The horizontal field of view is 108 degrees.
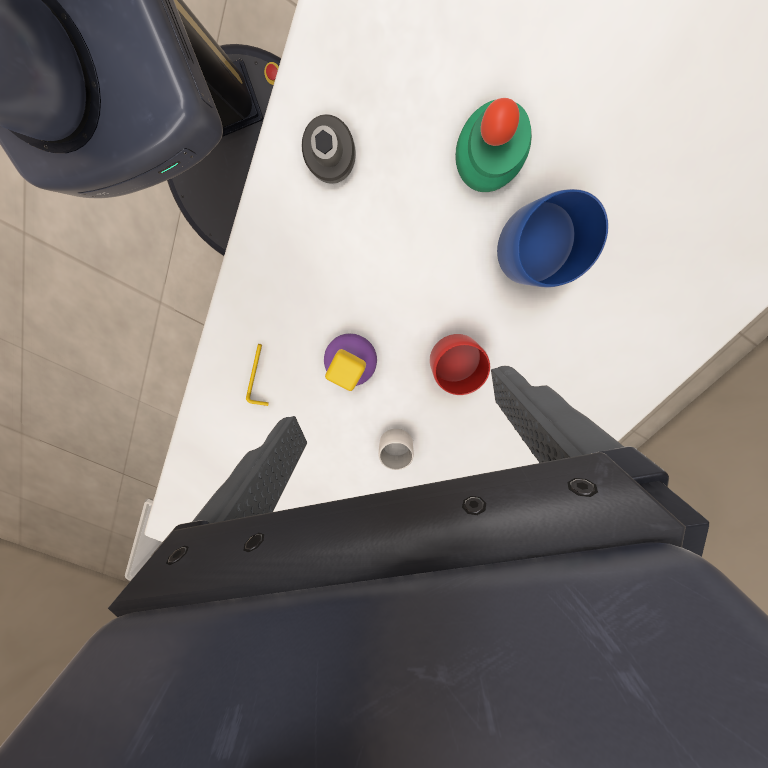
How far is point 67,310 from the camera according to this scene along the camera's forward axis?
1.340 meters

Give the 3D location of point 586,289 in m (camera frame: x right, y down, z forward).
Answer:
(0.341, -0.159, 0.465)

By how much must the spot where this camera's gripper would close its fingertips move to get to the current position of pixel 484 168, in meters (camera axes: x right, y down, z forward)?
(0.131, -0.305, 0.217)

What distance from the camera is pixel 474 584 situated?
4.3cm

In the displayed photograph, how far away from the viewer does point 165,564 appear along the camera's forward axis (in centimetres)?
6.5

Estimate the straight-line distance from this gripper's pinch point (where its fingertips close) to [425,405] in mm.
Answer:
418

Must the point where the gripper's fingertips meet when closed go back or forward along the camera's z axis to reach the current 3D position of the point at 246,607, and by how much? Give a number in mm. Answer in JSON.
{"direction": "back", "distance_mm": 106}

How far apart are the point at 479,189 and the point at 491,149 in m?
0.049

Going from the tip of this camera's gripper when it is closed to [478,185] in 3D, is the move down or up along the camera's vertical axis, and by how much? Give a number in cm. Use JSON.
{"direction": "up", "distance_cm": 30.1}

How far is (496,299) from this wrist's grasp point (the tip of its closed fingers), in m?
0.407

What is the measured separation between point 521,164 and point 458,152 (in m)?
0.089

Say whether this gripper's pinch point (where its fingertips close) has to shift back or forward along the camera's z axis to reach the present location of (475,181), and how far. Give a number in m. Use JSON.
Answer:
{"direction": "forward", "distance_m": 0.240}

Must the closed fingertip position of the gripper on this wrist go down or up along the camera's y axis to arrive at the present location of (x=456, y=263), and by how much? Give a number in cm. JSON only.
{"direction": "up", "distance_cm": 21.4}

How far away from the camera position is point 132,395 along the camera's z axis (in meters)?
1.513

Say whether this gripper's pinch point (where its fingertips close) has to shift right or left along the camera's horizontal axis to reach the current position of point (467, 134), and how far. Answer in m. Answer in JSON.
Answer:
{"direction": "right", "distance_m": 0.108}

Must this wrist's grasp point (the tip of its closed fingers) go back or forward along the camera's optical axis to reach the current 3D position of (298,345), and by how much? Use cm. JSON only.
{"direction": "forward", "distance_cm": 37.0}

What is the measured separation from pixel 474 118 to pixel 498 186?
0.285 ft

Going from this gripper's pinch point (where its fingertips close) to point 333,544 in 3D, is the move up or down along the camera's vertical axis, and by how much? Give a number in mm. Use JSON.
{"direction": "down", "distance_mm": 20}

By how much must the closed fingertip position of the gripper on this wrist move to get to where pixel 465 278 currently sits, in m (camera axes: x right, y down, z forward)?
(0.133, -0.192, 0.311)

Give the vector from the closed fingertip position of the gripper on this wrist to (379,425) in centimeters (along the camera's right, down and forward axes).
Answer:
(-1.4, 7.5, 43.3)
